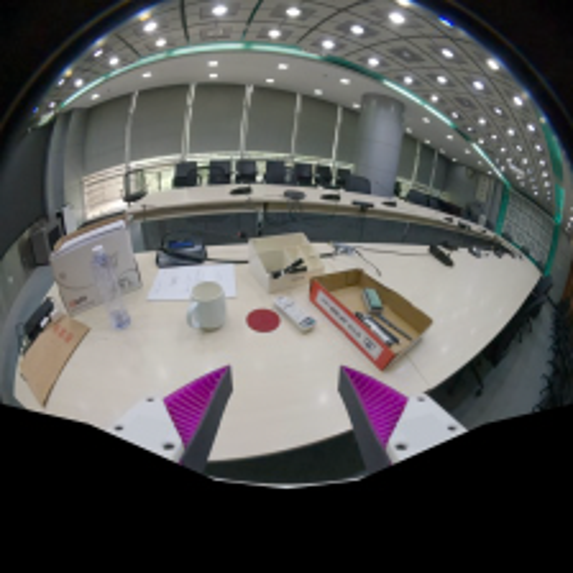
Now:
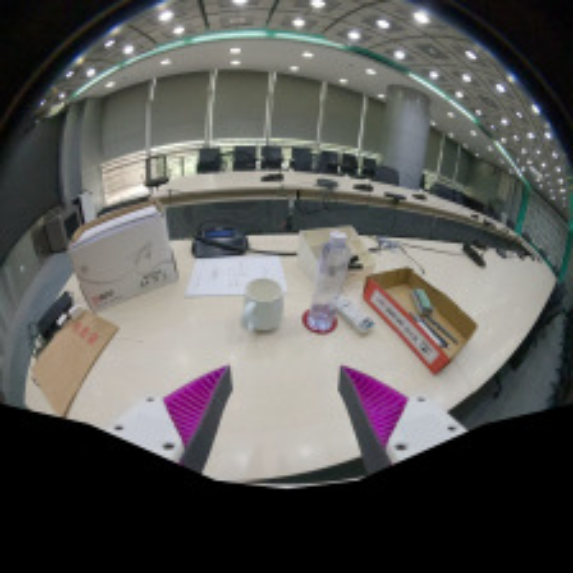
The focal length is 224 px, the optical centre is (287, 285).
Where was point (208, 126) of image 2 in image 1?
[185, 140]
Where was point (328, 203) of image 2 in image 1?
[294, 214]
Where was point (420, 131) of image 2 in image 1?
[394, 139]
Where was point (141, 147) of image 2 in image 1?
[121, 161]
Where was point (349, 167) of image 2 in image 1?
[321, 178]
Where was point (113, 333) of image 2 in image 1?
[86, 333]
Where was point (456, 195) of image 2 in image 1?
[431, 200]
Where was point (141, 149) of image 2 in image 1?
[121, 163]
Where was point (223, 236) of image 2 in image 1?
[185, 247]
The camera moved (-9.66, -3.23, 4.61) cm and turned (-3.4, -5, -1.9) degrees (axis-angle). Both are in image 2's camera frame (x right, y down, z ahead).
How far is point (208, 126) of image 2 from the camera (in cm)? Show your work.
In image 1: (185, 140)
Lens distortion: too large to triangulate
Depth by eye: about 366.2 cm
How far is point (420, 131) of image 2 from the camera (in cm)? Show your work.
In image 1: (394, 139)
Lens distortion: too large to triangulate
Depth by eye: about 299.2 cm
